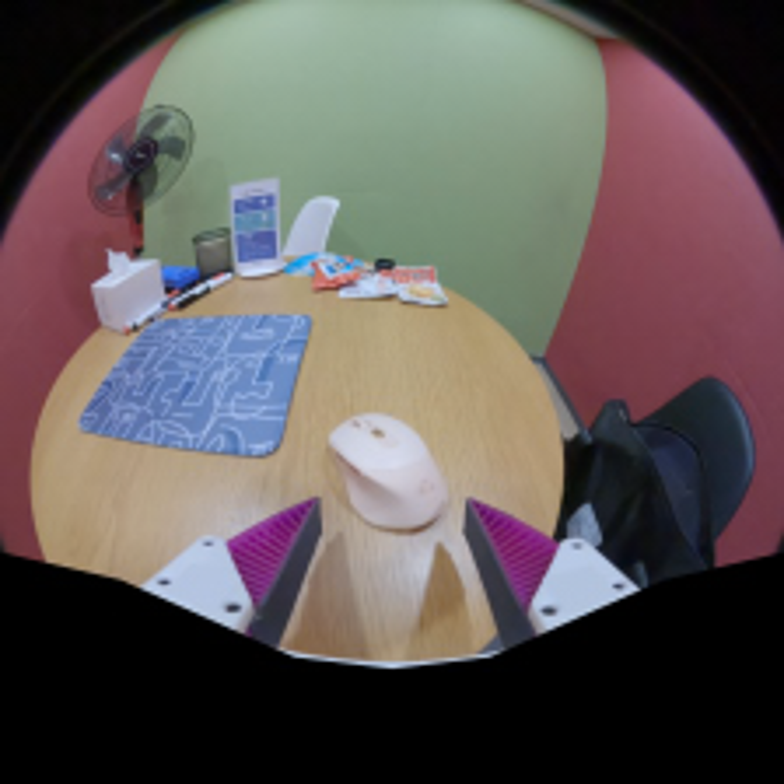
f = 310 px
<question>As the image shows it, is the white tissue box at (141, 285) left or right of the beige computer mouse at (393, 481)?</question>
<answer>Left.</answer>
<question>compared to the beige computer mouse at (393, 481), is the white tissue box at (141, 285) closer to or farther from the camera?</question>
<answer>Farther.</answer>
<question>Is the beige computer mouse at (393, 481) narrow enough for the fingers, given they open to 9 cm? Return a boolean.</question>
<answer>True</answer>
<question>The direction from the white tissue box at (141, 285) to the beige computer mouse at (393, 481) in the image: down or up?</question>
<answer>Down.</answer>
